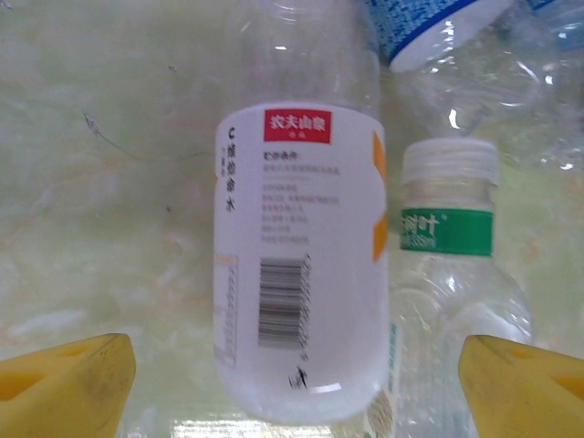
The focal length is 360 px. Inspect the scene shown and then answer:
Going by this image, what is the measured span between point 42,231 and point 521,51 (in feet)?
0.832

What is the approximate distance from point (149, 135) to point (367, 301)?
0.401 feet

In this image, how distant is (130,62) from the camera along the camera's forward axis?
0.540ft

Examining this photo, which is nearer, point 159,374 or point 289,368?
point 289,368

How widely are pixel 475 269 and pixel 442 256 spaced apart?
14 mm

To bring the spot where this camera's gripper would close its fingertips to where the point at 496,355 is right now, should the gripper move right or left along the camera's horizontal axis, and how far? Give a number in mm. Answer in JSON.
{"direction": "right", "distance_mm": 44}

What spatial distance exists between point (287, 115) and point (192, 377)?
0.416ft

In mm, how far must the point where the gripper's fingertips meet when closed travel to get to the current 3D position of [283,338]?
16

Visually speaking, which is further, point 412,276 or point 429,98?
point 429,98

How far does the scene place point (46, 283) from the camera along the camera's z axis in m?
0.155

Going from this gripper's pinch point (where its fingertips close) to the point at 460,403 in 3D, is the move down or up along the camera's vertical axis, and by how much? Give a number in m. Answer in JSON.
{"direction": "down", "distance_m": 0.041}

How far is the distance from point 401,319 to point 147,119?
0.143m

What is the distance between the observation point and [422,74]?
0.190 meters

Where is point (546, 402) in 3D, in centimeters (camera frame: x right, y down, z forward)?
(4.5, 3.3, 6.3)

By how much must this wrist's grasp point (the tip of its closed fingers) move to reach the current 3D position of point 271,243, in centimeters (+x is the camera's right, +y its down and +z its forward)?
(-0.8, -2.2, 1.7)

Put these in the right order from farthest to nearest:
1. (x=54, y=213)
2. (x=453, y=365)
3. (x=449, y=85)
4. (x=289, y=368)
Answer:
1. (x=449, y=85)
2. (x=54, y=213)
3. (x=453, y=365)
4. (x=289, y=368)

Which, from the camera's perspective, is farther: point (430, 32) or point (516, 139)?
point (516, 139)

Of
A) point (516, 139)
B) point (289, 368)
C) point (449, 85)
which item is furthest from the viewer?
point (516, 139)

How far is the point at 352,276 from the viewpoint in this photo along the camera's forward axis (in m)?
0.113

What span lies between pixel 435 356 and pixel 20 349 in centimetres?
17.2

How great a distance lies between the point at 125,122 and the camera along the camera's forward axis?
16.3 centimetres

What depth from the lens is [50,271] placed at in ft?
0.509

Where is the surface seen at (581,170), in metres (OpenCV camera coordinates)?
(0.176, -0.029, 0.215)

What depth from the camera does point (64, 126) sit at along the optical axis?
158mm

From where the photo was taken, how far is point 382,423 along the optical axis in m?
0.148

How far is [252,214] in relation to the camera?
0.376ft

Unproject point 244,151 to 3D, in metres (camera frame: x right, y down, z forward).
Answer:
(-0.016, -0.022, 0.117)
